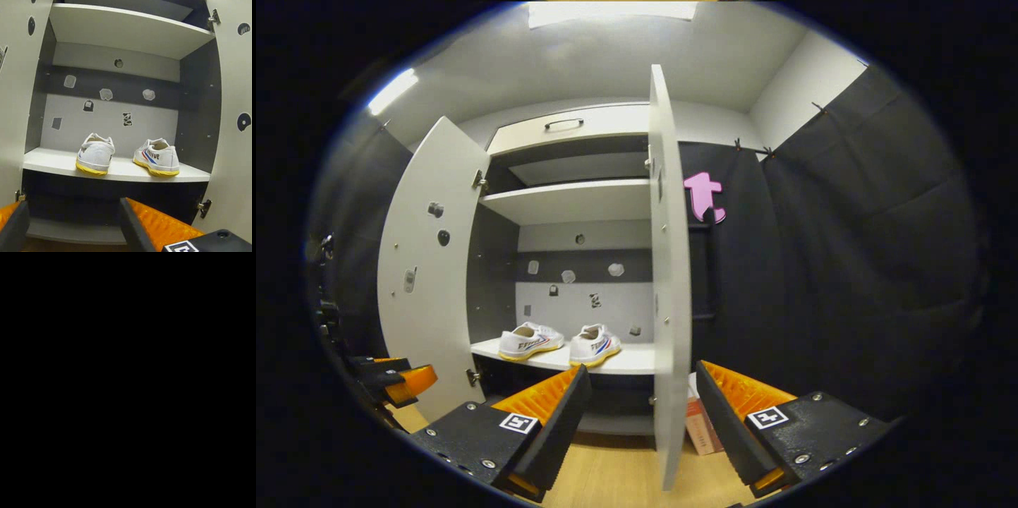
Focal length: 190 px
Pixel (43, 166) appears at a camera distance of 37.9cm.
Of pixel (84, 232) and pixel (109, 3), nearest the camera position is pixel (84, 232).
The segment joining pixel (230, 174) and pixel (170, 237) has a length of 38.3cm.
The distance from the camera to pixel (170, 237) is 9.6cm.
